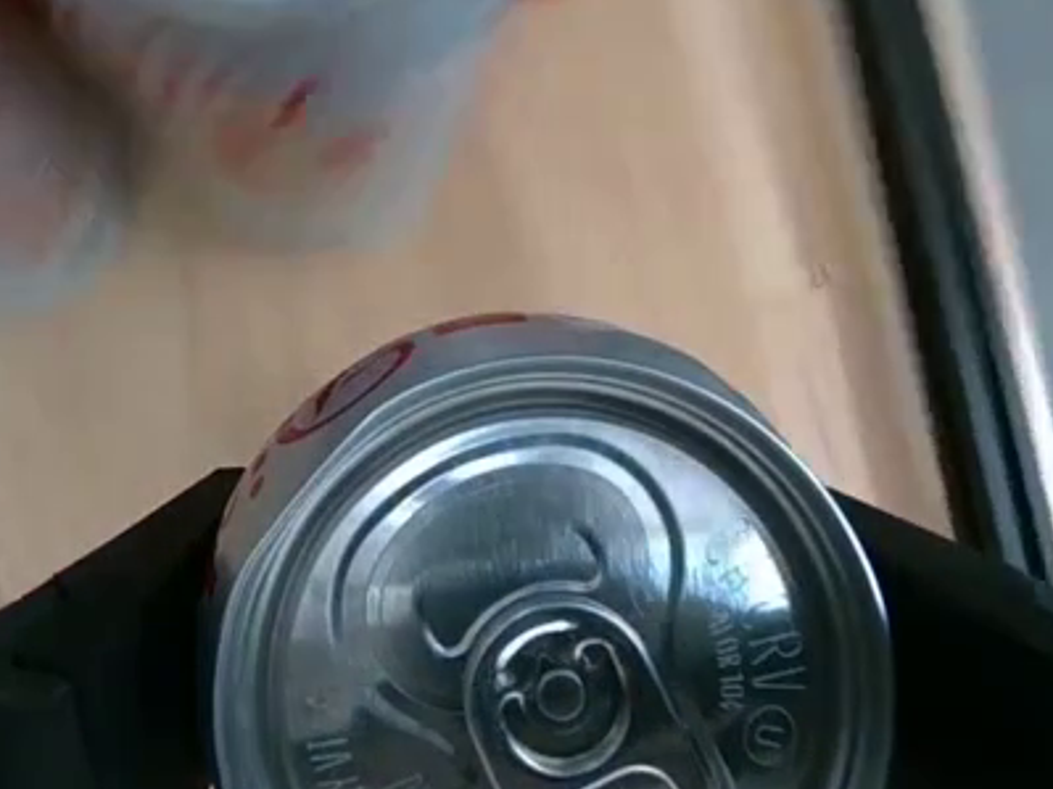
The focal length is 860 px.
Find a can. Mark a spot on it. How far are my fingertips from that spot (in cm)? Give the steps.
Where the fingertips would meet: pixel (532, 505), depth ~ 10.9 cm
Can: pixel (547, 608), depth ~ 7.6 cm
Ahead = object depth - fingertip depth = 7.6 - 10.9 = -3.3 cm
Right of the fingertips ~ -0.2 cm
Down from the fingertips ~ 0.4 cm
Distance = sqrt(ahead**2 + right**2 + down**2) = sqrt((-3.3)**2 + (-0.2)**2 + 0.4**2) = 3.3 cm
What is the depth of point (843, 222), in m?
0.27
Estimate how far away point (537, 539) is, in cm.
7.7
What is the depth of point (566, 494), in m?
0.08
